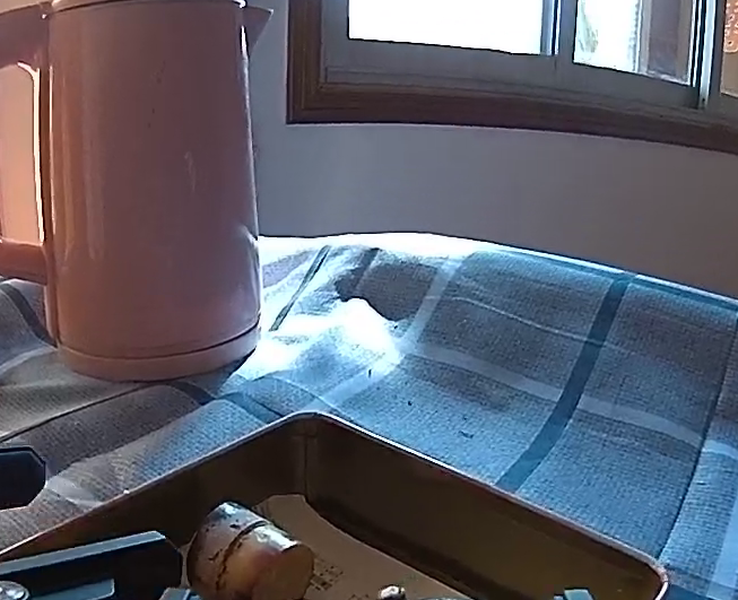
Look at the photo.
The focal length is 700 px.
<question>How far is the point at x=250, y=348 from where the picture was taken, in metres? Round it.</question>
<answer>approximately 0.43 m</answer>
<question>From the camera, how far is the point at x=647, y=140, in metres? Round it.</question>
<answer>approximately 1.52 m</answer>
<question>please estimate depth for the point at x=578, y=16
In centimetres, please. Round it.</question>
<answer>approximately 144 cm</answer>
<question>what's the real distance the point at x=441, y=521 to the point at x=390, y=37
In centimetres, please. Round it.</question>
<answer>approximately 121 cm</answer>
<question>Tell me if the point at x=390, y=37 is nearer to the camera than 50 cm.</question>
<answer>no</answer>
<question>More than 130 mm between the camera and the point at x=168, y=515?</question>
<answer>yes</answer>
